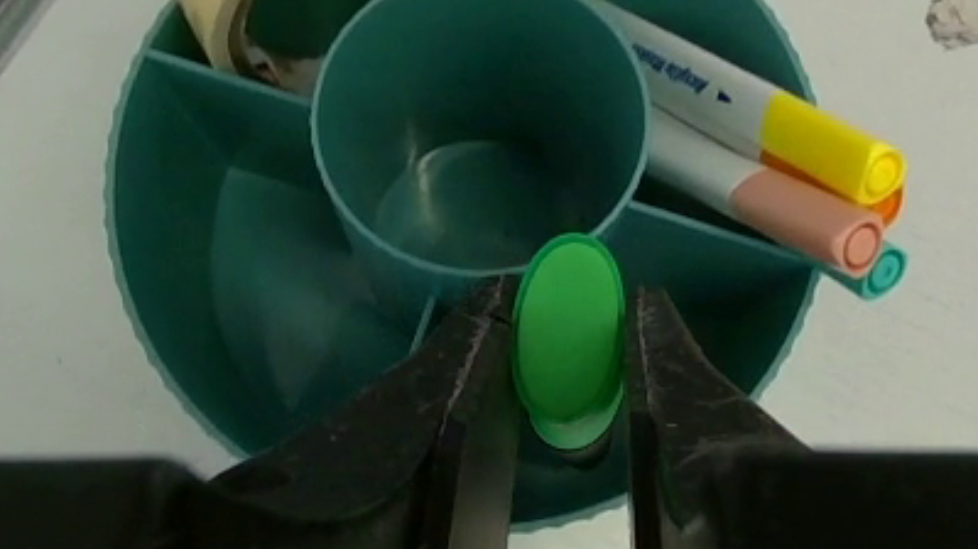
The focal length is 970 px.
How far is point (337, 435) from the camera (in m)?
0.087
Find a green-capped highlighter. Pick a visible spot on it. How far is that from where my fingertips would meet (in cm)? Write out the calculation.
Where the fingertips would meet: at (574, 306), depth ≈ 14.9 cm
Green-capped highlighter: at (569, 312), depth ≈ 13.0 cm
Forward = object depth - fingertip depth = 13.0 - 14.9 = -1.9 cm
Right of the fingertips ≈ 0.0 cm
Down from the fingertips ≈ -0.1 cm
Total distance = √(forward² + right² + down²) = √((-1.9)² + 0.0² + (-0.1)²) = 1.9 cm
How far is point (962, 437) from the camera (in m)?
0.292
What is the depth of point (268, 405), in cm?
22.9
